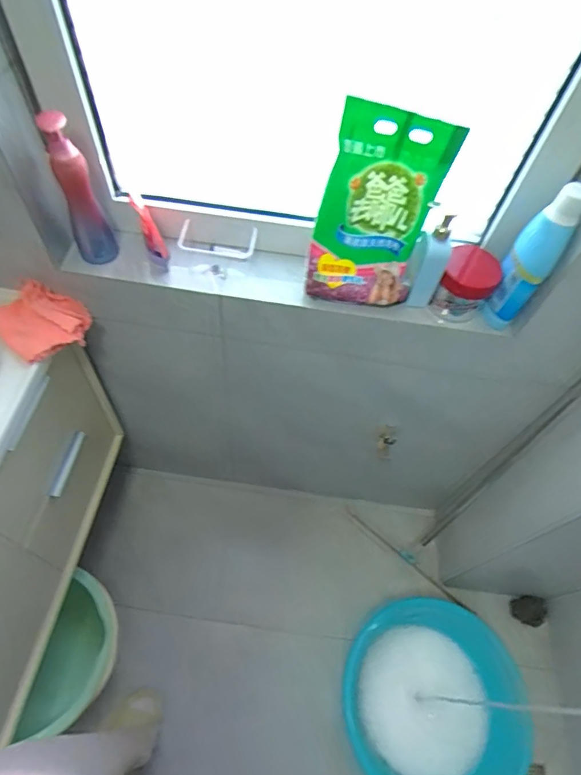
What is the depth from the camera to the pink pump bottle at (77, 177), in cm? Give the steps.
Edges: (48, 110), (104, 265)
Actual size across the view ~ 25.5 cm
Size in the image = sqrt((104 - 48)**2 + (265 - 110)**2) = 165 px
Focal length ~ 450 px
Distance = focal length * actual size / size in the image = 450 * 25.5 / 165 = 69.5 cm
